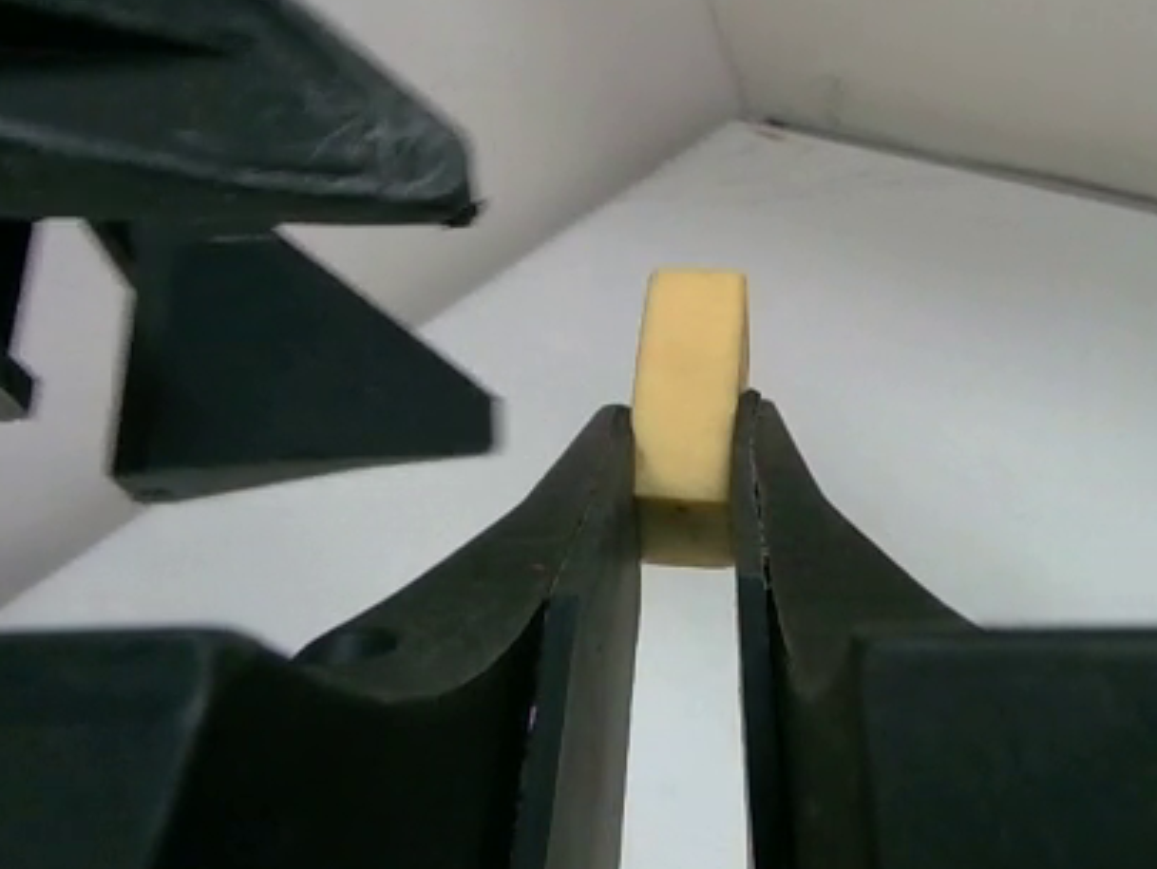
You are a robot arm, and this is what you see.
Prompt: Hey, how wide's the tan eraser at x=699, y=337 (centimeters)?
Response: 1.2 cm

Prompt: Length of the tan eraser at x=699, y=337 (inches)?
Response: 1.5 in

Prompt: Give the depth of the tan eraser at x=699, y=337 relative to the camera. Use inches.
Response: 5.4 in

